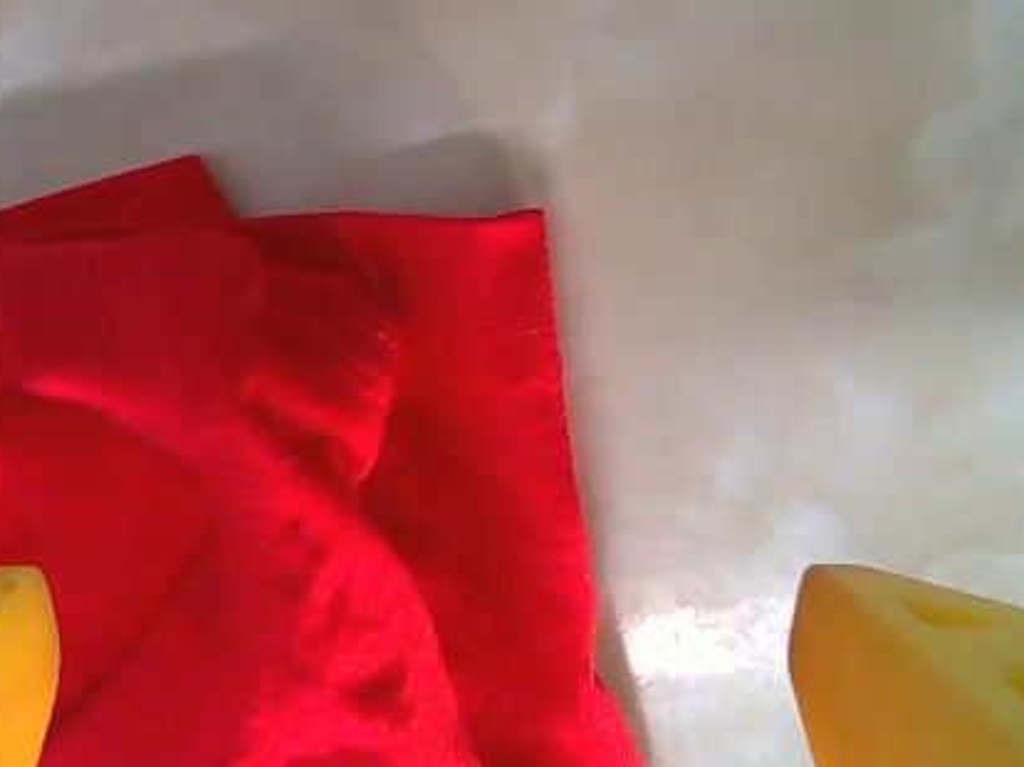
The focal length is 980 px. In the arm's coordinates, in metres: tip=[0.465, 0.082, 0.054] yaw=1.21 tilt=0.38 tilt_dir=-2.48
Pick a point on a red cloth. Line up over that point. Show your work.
Red cloth: pixel (273, 449)
Spot straight below the gripper: (509, 456)
Error right in the image ≈ -0.022 m
Error up in the image ≈ 0.008 m
Image right, in the arm's axes = (cos(yaw), sin(yaw)) = (cos(1.21), sin(1.21)) = (0.353, 0.936)
Image up, in the arm's axes = (-sin(yaw), cos(yaw)) = (-0.936, 0.353)
Move = error right * image right + error up * image up = -0.022 * (0.353, 0.936) + 0.008 * (-0.936, 0.353) = (-0.015, -0.018) m
Goal = tip + move = (0.465, 0.082) + (-0.015, -0.018) = (0.450, 0.064) m
Length of the move = sqrt((-0.015)^2 + (-0.018)^2) = 0.023 m
Lined up before moving (within 0.02 m)? 0.023 >= 0.02, so no
